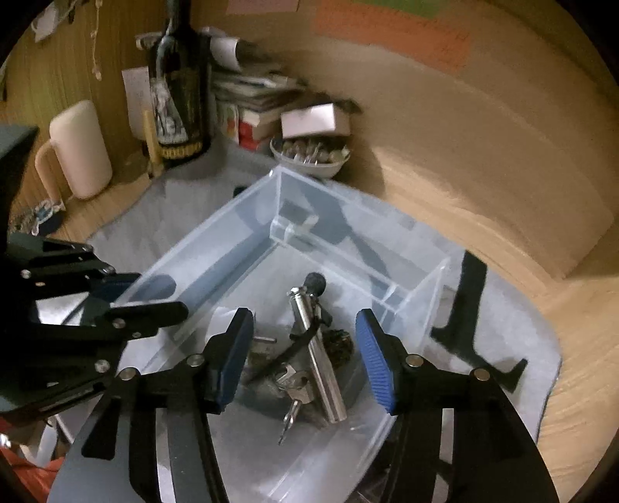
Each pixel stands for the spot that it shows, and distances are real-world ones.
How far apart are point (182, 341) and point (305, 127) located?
26.7cm

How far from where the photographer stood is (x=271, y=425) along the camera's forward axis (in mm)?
141

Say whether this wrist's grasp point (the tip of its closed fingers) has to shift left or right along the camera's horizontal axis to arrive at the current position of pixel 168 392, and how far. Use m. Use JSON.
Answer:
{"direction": "left", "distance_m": 0.045}

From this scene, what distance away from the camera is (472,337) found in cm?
20.0

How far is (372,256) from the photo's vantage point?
0.663 feet

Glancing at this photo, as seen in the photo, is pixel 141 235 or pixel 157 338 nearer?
pixel 157 338

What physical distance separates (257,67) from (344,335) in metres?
0.352

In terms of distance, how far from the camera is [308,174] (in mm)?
283

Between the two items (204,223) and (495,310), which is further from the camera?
(495,310)

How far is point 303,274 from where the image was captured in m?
0.223

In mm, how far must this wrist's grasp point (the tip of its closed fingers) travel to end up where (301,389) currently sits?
60

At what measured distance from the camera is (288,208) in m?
0.219

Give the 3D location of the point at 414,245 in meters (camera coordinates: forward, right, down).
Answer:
(0.169, 0.086, -0.008)

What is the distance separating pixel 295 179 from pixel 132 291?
0.492ft

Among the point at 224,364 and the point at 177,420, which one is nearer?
the point at 177,420

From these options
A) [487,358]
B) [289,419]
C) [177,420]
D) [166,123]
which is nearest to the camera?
[177,420]

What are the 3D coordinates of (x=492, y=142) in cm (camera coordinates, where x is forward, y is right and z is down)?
(20.1, 23.6, -14.2)

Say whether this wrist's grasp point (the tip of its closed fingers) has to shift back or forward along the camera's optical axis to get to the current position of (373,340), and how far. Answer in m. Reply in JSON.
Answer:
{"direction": "back", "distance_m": 0.037}

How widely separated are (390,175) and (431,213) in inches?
3.36

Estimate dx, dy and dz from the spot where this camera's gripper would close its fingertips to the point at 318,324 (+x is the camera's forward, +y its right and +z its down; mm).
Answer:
(33, 10, 11)

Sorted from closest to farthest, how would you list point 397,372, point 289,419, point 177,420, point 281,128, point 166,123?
1. point 177,420
2. point 397,372
3. point 289,419
4. point 166,123
5. point 281,128

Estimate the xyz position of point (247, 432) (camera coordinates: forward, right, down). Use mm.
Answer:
(135, -40, 127)

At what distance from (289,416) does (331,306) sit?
10.2 cm

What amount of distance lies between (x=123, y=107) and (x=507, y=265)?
2.276ft

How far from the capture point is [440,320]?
0.689 feet

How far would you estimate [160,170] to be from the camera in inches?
12.23

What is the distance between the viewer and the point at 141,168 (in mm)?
314
